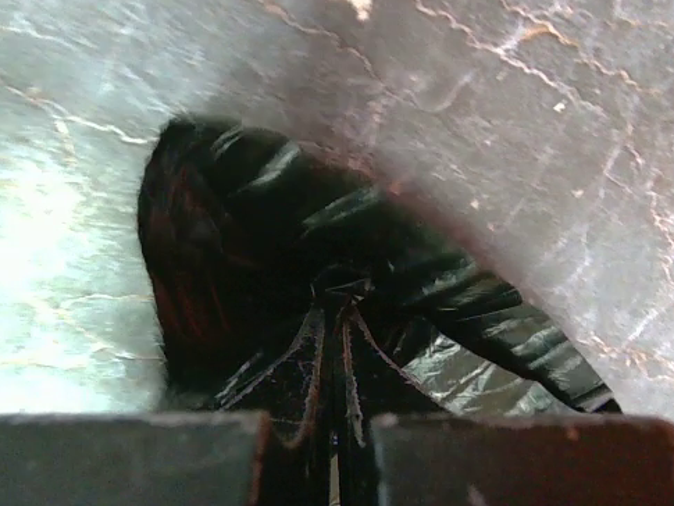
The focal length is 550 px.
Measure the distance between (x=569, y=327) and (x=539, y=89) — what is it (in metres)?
0.09

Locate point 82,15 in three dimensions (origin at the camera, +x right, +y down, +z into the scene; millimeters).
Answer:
(-46, -43, 98)

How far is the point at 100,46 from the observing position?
101 millimetres

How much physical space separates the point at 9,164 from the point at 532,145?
0.406 feet

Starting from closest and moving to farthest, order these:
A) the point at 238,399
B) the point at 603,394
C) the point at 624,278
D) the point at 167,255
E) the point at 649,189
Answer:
the point at 238,399 < the point at 167,255 < the point at 649,189 < the point at 624,278 < the point at 603,394

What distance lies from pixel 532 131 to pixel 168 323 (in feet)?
0.35

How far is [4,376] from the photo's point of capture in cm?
13.3

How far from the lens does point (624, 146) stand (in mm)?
155

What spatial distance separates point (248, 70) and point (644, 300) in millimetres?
168

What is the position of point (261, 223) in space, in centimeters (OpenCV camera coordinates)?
(-1.8, -0.7, 13.4)

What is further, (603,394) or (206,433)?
(603,394)

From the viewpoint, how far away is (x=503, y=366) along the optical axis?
0.636ft

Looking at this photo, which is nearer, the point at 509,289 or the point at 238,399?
the point at 238,399

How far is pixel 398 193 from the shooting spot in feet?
0.46

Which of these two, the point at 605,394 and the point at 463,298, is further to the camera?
the point at 605,394

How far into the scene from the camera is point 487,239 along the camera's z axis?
0.16m

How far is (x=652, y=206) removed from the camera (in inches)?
6.81

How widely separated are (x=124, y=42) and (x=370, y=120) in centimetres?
5.4

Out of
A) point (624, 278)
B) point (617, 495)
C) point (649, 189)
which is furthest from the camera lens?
point (624, 278)

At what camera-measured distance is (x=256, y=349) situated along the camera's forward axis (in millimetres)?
155

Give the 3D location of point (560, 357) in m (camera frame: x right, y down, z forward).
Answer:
(0.082, 0.038, 0.199)

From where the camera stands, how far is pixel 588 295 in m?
0.19

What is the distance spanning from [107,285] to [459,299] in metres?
0.10
